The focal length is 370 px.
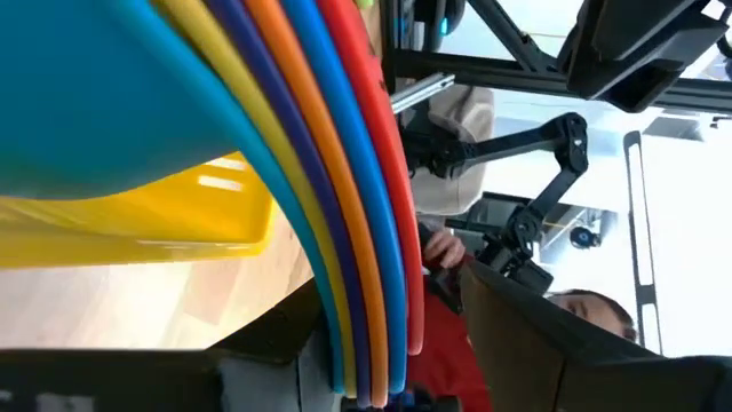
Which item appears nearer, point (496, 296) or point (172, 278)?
point (496, 296)

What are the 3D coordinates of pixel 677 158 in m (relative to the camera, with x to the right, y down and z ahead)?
(1.757, -0.294, 2.086)

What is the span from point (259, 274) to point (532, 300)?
8.86 inches

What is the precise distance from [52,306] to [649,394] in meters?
0.15

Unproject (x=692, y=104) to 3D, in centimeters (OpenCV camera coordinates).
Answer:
(46.4, -15.1, 52.5)

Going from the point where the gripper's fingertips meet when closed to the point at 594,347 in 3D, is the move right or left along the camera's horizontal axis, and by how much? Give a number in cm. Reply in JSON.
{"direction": "right", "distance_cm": 2.6}

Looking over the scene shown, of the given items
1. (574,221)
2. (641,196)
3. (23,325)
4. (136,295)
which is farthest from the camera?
(574,221)

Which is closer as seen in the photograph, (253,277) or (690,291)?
(253,277)

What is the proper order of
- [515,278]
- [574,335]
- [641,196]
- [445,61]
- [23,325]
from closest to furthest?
1. [574,335]
2. [23,325]
3. [445,61]
4. [515,278]
5. [641,196]

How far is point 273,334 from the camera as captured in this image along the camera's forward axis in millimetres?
63

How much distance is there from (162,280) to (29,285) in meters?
0.06

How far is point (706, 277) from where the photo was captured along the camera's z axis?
72.15 inches

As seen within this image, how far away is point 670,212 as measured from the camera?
1.98m

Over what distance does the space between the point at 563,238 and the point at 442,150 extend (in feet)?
9.46

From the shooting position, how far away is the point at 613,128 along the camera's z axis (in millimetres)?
2245

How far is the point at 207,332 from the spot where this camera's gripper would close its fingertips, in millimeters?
156

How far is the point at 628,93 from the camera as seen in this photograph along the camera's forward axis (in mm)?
221

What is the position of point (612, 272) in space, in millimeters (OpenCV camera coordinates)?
(1619, 418, 2444)

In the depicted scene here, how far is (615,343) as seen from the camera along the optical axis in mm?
61

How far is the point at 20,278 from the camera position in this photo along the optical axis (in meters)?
0.11

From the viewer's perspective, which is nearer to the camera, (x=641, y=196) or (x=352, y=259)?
(x=352, y=259)

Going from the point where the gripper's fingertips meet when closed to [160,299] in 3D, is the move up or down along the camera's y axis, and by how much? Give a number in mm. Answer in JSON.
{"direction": "down", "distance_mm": 22}

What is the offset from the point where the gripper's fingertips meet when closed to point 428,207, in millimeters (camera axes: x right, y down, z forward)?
(207, -28, 1255)

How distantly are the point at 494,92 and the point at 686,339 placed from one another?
1.52 meters

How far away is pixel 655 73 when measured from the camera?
206 mm

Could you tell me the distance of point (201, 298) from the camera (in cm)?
20.3

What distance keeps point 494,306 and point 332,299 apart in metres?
0.04
